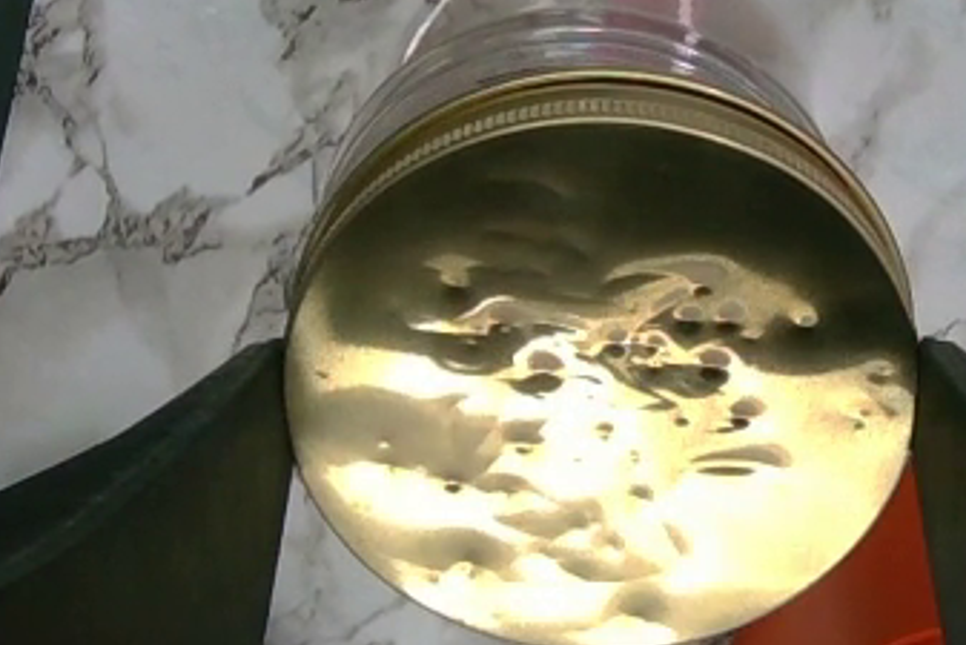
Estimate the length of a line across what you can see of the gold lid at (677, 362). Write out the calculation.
Physical span ≈ 7.7 cm
Edges: (288, 362), (912, 362)
Span in pixels = 912 - 288 = 624 px
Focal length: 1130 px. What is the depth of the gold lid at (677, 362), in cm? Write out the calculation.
Depth = focal length * physical span / span in pixels = 1130 * 7.7 / 624 = 13.9 cm
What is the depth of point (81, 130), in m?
0.22
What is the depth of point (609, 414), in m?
0.14
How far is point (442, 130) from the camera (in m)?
0.13
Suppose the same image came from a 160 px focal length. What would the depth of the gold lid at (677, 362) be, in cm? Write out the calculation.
Depth = focal length * physical span / span in pixels = 160 * 7.7 / 624 = 2.0 cm
